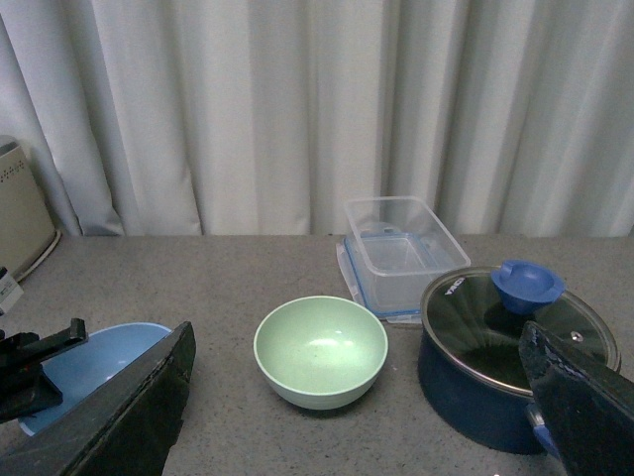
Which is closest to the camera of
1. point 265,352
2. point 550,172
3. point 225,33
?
point 265,352

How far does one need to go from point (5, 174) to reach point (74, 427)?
2.095 feet

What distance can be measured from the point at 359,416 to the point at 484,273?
194 millimetres

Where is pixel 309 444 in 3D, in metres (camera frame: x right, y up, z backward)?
(-0.007, -0.185, -0.360)

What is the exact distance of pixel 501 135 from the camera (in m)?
0.613

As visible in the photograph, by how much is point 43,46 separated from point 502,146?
0.671 m

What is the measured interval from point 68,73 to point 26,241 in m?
0.255

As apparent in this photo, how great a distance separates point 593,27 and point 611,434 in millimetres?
657

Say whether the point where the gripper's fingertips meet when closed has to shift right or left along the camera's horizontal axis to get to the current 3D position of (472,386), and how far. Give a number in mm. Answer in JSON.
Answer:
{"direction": "right", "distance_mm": 121}

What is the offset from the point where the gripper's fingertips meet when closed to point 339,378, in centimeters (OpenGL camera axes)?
(1.5, -12.0, -31.5)

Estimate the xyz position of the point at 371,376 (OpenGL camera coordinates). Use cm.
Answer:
(4.9, -11.9, -35.3)

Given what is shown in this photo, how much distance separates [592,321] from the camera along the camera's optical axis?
0.351m

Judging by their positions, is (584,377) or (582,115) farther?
(582,115)

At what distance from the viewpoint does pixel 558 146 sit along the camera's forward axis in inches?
24.44

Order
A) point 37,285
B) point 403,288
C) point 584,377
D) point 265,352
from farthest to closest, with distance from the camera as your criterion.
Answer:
point 37,285
point 403,288
point 265,352
point 584,377

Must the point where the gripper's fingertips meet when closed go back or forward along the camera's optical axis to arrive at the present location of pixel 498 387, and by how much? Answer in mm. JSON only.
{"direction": "forward", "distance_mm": 204}

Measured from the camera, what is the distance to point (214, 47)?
53.6 centimetres

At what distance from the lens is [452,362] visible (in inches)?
12.99

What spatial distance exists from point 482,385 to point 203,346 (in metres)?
0.308

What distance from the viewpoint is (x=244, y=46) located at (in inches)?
20.94

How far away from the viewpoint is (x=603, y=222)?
69.3 centimetres

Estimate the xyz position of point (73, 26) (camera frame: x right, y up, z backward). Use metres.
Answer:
(-0.335, 0.298, -0.538)

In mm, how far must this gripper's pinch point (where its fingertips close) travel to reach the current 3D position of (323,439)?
309

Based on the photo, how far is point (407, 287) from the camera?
1.557ft

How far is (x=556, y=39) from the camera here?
56.8cm

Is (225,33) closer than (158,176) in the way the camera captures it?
Yes

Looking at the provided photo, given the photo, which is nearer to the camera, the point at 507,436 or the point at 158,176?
the point at 507,436
